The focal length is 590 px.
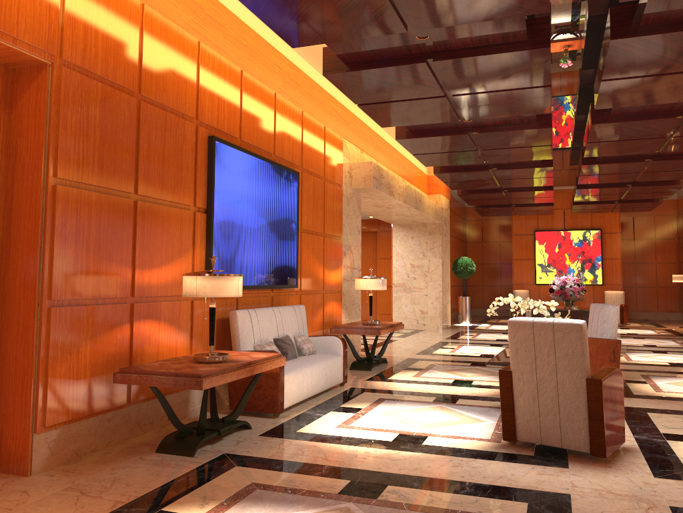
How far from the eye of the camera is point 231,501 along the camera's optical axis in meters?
3.28

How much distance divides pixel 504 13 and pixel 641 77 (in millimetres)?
2279

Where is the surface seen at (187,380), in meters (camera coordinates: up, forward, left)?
(-0.97, 3.90, 1.02)

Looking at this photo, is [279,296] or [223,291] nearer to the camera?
[223,291]

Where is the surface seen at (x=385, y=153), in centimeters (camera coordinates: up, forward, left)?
(157, 1166, -88)

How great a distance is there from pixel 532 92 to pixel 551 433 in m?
3.76

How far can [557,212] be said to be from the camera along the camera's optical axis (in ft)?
61.8

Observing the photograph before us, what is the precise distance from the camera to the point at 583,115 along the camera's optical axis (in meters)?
10.4

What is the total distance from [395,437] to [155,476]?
1857 mm

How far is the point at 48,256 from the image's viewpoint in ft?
12.5

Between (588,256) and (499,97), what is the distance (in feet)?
43.8

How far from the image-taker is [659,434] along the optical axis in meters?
4.78

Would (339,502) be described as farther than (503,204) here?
No

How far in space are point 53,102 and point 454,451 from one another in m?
3.67

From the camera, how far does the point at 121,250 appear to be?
4.44 m

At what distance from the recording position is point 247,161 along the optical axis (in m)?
6.20

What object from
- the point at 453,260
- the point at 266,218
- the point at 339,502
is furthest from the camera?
the point at 453,260

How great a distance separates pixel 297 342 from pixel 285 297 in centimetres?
75

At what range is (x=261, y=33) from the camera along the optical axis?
22.3ft

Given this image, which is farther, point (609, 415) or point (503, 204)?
point (503, 204)

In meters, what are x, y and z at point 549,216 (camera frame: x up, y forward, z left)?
(0.51, 18.90, -6.67)

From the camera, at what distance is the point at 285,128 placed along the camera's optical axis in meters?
7.23

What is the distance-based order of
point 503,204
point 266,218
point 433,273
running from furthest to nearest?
1. point 503,204
2. point 433,273
3. point 266,218
